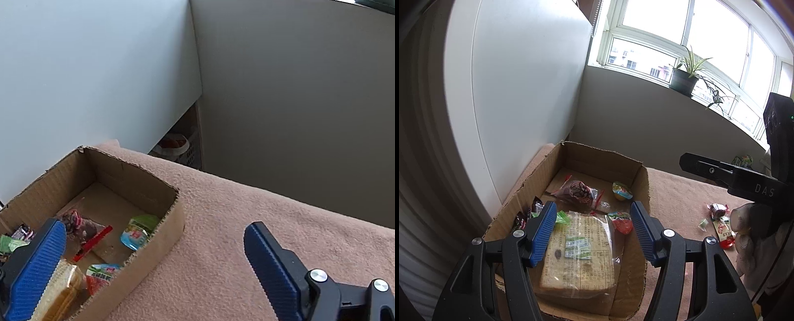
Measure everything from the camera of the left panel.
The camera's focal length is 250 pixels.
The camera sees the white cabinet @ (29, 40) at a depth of 0.249 meters.
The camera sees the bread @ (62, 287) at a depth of 0.182 meters.
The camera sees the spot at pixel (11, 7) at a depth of 0.205 meters.
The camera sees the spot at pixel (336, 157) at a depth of 0.675 meters.
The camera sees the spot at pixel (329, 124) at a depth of 0.627 meters.
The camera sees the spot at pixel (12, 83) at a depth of 0.247 meters.
